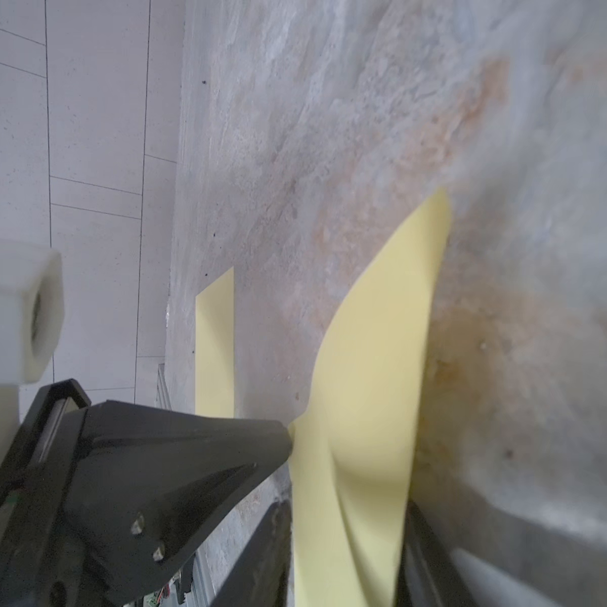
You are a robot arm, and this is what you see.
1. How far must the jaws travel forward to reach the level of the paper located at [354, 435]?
2.1 centimetres
